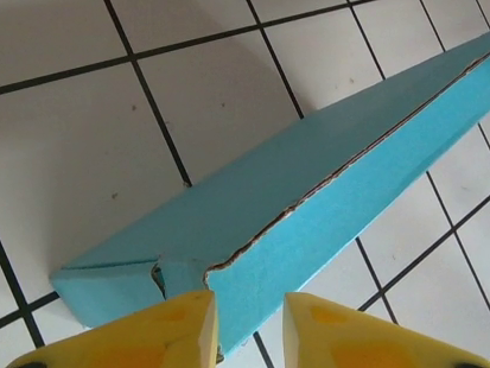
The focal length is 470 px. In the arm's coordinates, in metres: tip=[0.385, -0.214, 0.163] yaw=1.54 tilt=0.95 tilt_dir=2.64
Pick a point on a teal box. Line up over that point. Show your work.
Teal box: pixel (252, 232)
Spot straight below the gripper: (94, 313)
Gap right in the picture ≈ 0.014 m
Gap up in the picture ≈ 0.020 m
Picture right, in the arm's axes = (cos(yaw), sin(yaw)) = (cos(1.54), sin(1.54)) = (0.031, 1.000)
Picture up, in the arm's axes = (-sin(yaw), cos(yaw)) = (-1.000, 0.031)
Move = gap right × picture right + gap up × picture up = 0.014 × (0.031, 1.000) + 0.020 × (-1.000, 0.031) = (-0.020, 0.015) m
New position = tip + move = (0.385, -0.214) + (-0.020, 0.015) = (0.365, -0.199) m
Length of the move = √((-0.020)² + 0.015²) = 0.025 m
Already lined up (within 0.02 m)? 0.025 ≥ 0.02, so no
